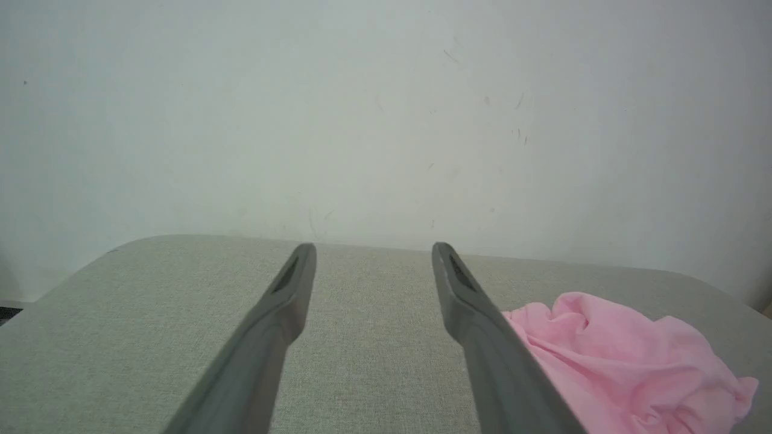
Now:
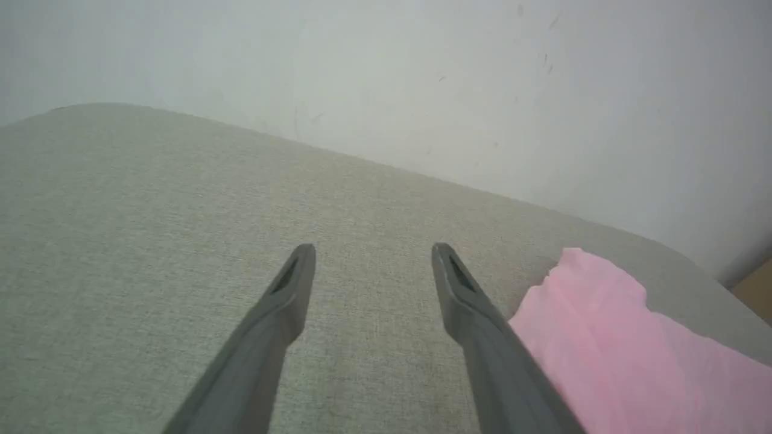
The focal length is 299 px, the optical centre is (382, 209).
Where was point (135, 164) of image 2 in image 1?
[185, 301]
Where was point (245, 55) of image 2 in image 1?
[262, 175]
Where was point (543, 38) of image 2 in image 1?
[512, 117]
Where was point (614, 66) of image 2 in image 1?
[583, 125]
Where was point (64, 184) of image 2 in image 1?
[131, 331]
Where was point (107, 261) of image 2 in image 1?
[177, 400]
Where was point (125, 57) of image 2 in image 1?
[162, 192]
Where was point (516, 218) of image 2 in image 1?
[522, 286]
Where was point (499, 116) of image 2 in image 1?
[490, 186]
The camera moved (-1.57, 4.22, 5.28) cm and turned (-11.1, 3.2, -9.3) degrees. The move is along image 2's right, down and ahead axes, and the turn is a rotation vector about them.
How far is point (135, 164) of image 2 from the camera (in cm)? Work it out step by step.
In image 1: (185, 301)
Lens distortion: small
Corrected for the turn = (185, 301) rotated by (11.1, -3.2, 9.3) degrees = (159, 209)
Shift in y = 209 - 164 = 45 px
Pixels from centre = 209 - 209 = 0 px
Depth = (focal length * move down - pixels from centre * move ahead) / shift = (299 * 4.22 - 0 * 5.28) / 45 = (1261.78 - 0) / 45 = 1261.78 / 45 = 28.0 cm
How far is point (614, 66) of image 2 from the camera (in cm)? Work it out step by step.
In image 1: (583, 125)
Lens distortion: too large to triangulate
Depth ≈ 50.7 cm
